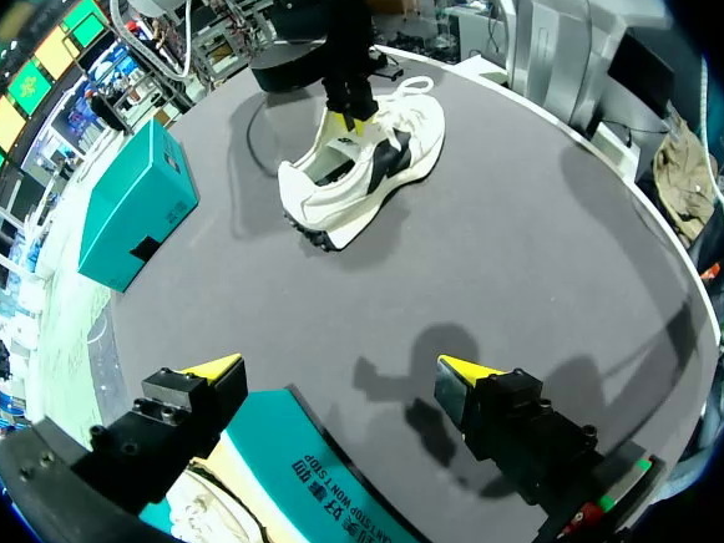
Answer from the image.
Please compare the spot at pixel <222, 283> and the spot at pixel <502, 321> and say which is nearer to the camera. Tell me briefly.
The spot at pixel <502, 321>, by the look of it.
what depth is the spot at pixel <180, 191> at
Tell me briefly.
It's 40cm away.
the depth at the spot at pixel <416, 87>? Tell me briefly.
The camera is 44cm from the spot at pixel <416, 87>.
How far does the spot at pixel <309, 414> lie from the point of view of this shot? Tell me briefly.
The camera is 27cm from the spot at pixel <309, 414>.
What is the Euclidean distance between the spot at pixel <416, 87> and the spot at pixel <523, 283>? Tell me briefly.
Estimated: 43cm.
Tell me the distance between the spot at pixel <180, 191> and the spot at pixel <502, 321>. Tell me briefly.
Close to 56cm.
